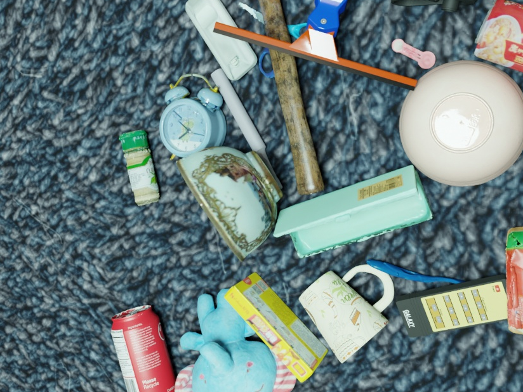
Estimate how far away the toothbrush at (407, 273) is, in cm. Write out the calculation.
Edge pixels: (366, 260), (460, 282)
Real size across the line of sight ≈ 12.3 cm
Size in pixels = √((460 - 366)² + (282 - 260)²) = 97 px
Focal length ≈ 580 px
Distance from the camera = focal length · real size / size in pixels = 580 · 12.3 / 97 = 73.5 cm
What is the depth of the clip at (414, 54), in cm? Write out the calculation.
Edge pixels: (391, 44), (435, 63)
Real size across the line of sight ≈ 5.8 cm
Size in pixels = √((435 - 391)² + (63 - 44)²) = 48 px
Distance from the camera = focal length · real size / size in pixels = 580 · 5.8 / 48 = 70.1 cm
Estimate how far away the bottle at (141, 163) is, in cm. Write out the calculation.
Edge pixels: (132, 131), (149, 203)
Real size across the line of sight ≈ 11.1 cm
Size in pixels = √((149 - 132)² + (203 - 131)²) = 74 px
Distance from the camera = focal length · real size / size in pixels = 580 · 11.1 / 74 = 87.0 cm
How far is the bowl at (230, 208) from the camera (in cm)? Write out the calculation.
Edge pixels: (198, 151), (261, 245)
Real size across the line of sight ≈ 14.8 cm
Size in pixels = √((261 - 198)² + (245 - 151)²) = 113 px
Distance from the camera = focal length · real size / size in pixels = 580 · 14.8 / 113 = 76.0 cm
